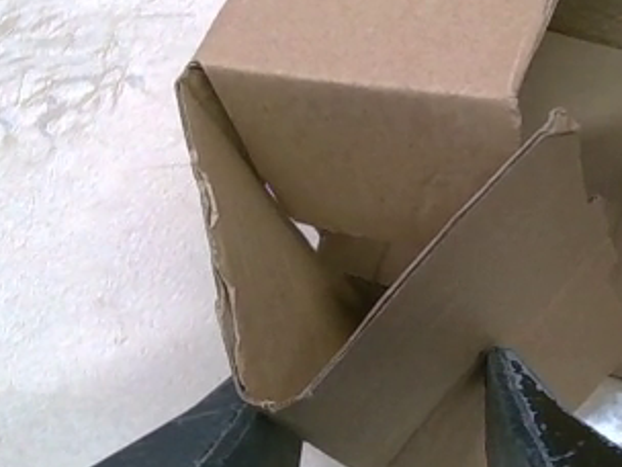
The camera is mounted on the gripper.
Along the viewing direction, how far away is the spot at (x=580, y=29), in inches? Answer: 9.5 in.
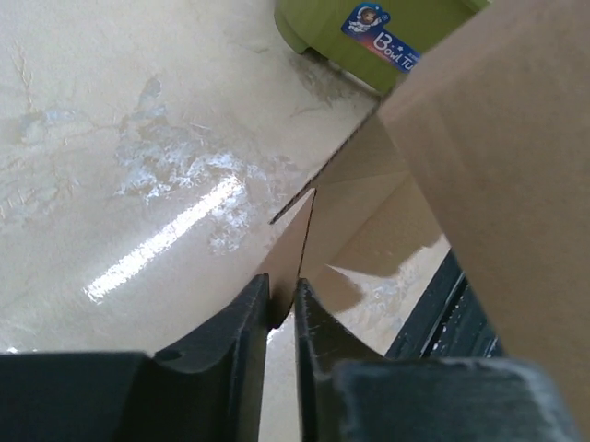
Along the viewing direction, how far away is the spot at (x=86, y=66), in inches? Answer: 11.8 in.
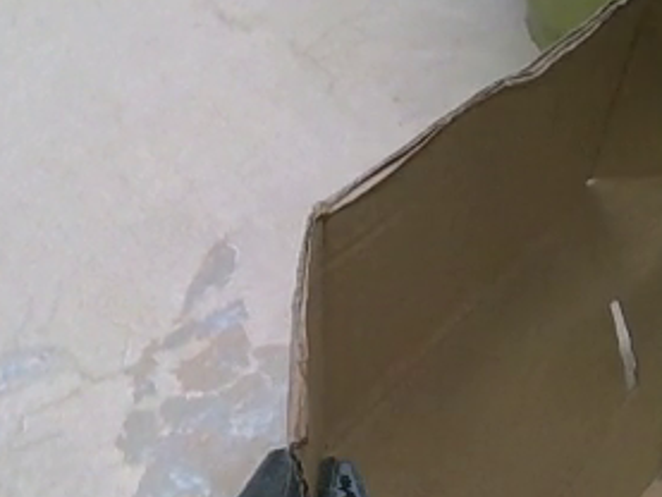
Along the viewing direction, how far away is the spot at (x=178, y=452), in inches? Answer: 11.9 in.
